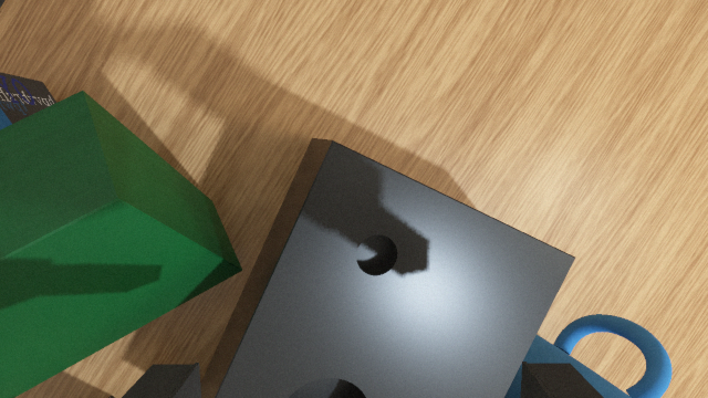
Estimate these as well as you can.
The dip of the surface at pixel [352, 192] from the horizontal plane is 0 degrees.
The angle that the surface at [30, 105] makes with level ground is 90 degrees.
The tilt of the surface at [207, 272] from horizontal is 54 degrees.
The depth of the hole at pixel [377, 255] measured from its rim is 0.008 meters.
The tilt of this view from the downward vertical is 15 degrees.
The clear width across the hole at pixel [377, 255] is 0.016 meters.
